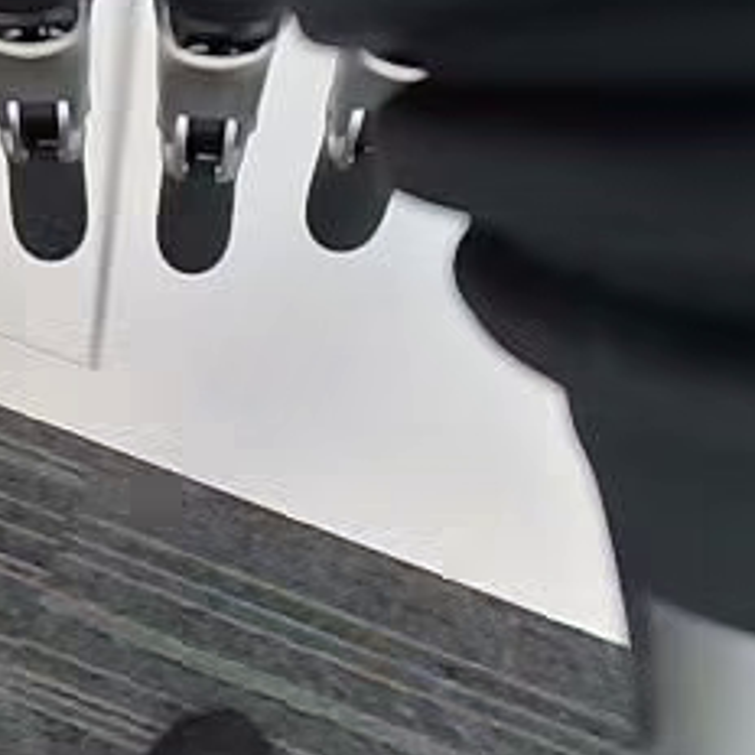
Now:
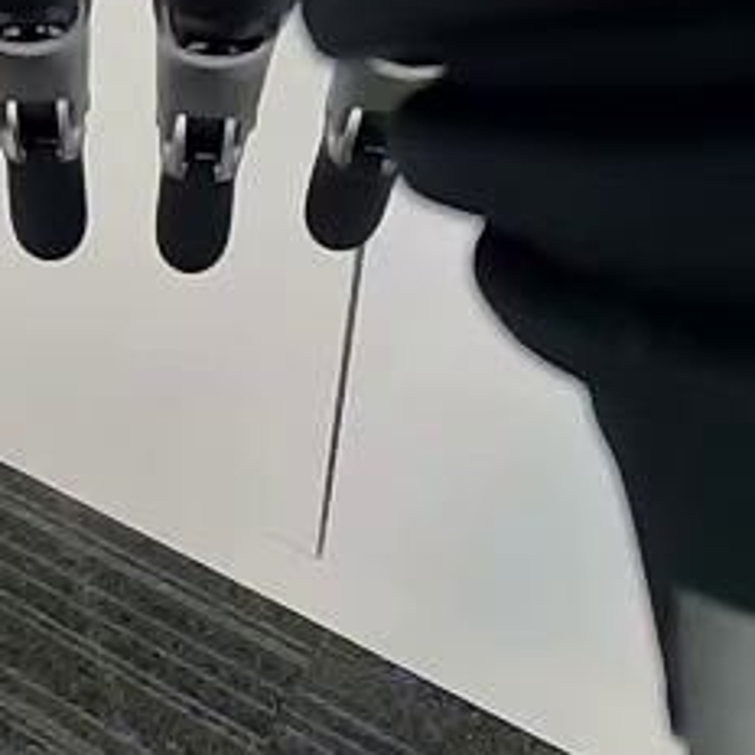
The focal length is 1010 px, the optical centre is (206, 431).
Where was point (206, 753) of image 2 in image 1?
out of view
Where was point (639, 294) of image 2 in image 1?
on the gripper
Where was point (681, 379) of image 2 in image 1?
on the gripper
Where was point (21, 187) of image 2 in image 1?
on the gripper
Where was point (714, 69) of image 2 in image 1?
on the gripper
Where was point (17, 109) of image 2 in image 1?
on the gripper
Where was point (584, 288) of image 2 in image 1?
on the gripper
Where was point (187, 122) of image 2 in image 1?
on the gripper
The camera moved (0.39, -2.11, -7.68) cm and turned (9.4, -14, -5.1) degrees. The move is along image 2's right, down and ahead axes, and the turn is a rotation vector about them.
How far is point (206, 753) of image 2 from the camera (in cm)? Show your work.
Same point in image 1: out of view, so can't triangulate
Depth ≈ 65.0 cm
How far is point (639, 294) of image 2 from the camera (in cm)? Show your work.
Same point in image 1: it moves with the camera, so can't triangulate
Depth ≈ 5.8 cm
